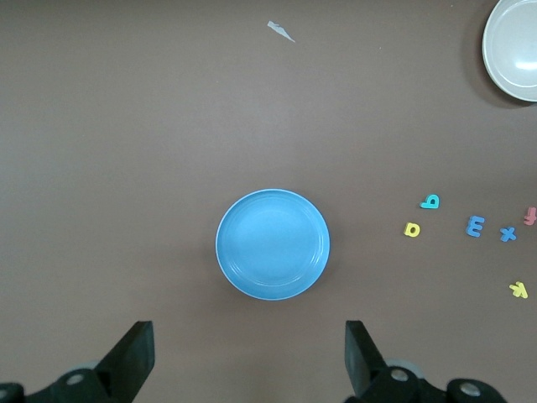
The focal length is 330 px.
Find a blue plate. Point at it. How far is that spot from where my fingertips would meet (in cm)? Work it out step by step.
Where the fingertips would meet: at (250, 328), depth ≈ 16.4 cm
Blue plate: at (273, 239), depth ≈ 58.0 cm
Forward = object depth − fingertip depth = 58.0 − 16.4 = 41.6 cm
Right of the fingertips ≈ 1.4 cm
Down from the fingertips ≈ -0.1 cm
Distance = √(forward² + right² + down²) = √(41.6² + 1.4² + (-0.1)²) = 41.6 cm
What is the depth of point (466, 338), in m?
0.62
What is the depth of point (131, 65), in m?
0.54
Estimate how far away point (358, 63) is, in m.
0.55
